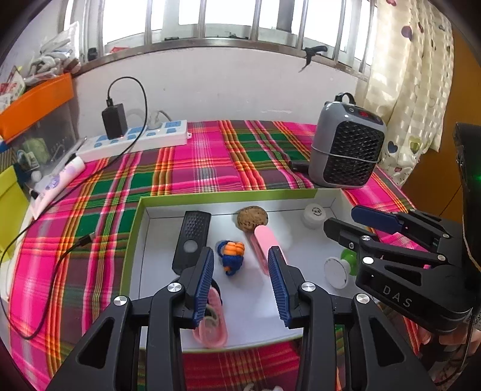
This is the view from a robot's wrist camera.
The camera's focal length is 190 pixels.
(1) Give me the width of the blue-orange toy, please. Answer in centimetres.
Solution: To grasp the blue-orange toy, the gripper must open about 2.0 centimeters.
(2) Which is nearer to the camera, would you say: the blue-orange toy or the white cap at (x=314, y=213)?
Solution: For the blue-orange toy versus the white cap at (x=314, y=213), closer to the camera is the blue-orange toy.
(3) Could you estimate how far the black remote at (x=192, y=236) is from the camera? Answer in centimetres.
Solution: From the lens, the black remote at (x=192, y=236) is about 16.2 centimeters away.
